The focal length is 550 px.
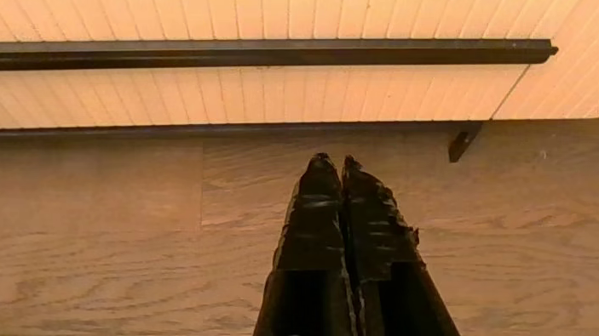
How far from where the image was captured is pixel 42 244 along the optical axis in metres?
0.663

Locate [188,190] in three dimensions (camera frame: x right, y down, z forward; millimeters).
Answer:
(-140, 29, 692)

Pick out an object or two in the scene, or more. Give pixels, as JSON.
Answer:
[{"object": "drawer handle", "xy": [208, 54]}]

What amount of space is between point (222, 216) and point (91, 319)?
0.640ft

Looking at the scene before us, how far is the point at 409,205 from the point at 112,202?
0.378 metres

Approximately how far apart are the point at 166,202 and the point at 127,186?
0.058m

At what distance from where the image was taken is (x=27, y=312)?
24.69 inches

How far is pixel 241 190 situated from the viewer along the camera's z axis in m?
0.690

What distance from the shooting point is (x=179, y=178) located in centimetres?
69.9

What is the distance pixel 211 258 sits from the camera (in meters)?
0.651

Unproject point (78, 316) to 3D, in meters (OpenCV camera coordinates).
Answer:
(-0.258, 0.173, 0.625)

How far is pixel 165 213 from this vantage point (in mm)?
678

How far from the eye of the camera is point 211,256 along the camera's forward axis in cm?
65.2

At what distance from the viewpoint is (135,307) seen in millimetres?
628
